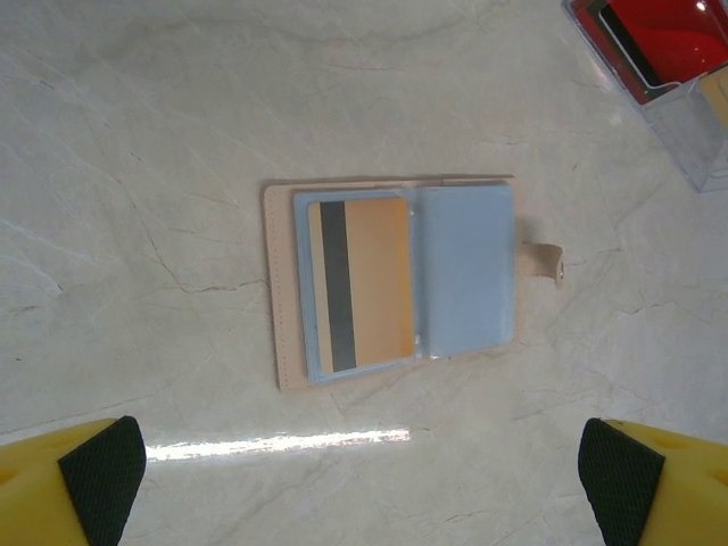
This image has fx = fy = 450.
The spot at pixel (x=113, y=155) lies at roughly 7.3 inches from the camera.
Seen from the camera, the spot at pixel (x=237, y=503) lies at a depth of 8.8 inches.
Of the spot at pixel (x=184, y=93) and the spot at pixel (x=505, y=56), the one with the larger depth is the spot at pixel (x=505, y=56).
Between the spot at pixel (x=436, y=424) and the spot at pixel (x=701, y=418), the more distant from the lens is the spot at pixel (x=701, y=418).
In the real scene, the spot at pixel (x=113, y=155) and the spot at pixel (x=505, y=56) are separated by 8.7 inches, point to point.
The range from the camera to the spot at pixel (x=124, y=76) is 7.2 inches.
